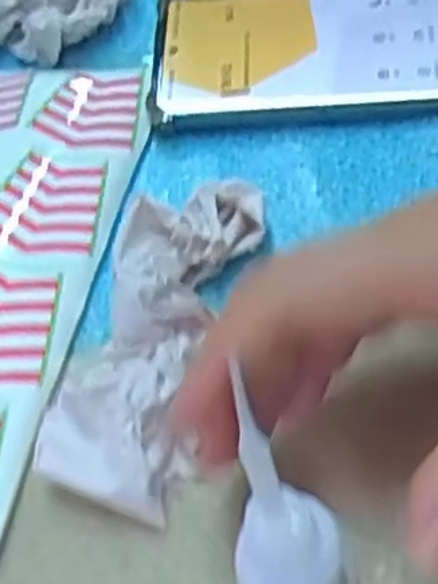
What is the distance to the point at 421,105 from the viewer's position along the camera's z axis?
0.326m

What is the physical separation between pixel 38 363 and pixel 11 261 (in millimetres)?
40

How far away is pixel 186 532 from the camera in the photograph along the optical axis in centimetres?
24.5

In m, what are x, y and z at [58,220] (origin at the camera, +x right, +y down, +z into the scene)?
(-0.058, -0.026, 0.311)

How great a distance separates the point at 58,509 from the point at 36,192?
12.1 centimetres

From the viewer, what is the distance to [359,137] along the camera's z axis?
0.328 meters

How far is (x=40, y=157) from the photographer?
32.8 cm

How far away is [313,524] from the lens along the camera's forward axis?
0.614 feet

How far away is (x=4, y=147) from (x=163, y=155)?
6.1cm

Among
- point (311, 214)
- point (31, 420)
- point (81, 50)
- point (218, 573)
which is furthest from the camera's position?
point (81, 50)

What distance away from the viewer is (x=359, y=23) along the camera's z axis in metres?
0.354

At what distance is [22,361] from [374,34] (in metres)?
0.198

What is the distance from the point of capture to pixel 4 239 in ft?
0.993

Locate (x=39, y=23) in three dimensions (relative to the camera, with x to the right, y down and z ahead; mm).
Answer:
(-77, -117, 370)

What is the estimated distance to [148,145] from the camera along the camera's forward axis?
34.6 centimetres

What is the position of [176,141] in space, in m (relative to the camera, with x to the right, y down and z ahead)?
(-0.017, -0.061, 0.343)

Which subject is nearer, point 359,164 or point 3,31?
point 359,164

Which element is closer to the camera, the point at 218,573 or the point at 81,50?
the point at 218,573

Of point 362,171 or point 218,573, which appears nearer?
point 218,573

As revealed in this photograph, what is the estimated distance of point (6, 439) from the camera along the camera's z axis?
26.3 centimetres

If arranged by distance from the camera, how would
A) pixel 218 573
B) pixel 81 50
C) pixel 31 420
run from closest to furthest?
pixel 218 573
pixel 31 420
pixel 81 50

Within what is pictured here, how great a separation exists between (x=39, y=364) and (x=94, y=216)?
0.209ft

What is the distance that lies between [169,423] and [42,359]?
0.170 feet
